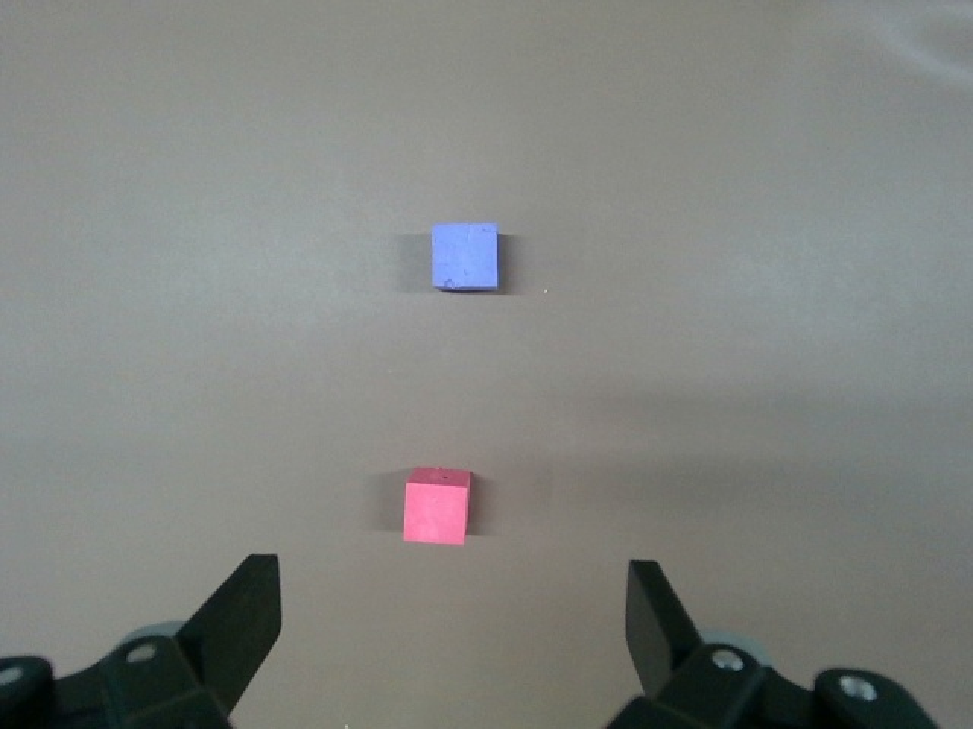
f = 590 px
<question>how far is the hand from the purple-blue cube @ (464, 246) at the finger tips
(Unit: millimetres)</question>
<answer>426 mm</answer>
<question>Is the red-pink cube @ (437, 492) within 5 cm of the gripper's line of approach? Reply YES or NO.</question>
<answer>NO</answer>
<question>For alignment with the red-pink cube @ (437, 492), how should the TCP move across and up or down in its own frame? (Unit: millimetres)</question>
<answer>left 43 mm and down 92 mm</answer>
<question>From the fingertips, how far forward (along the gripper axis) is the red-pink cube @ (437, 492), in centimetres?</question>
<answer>40 cm</answer>
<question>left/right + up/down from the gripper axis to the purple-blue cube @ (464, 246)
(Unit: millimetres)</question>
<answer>left 15 mm and up 144 mm</answer>
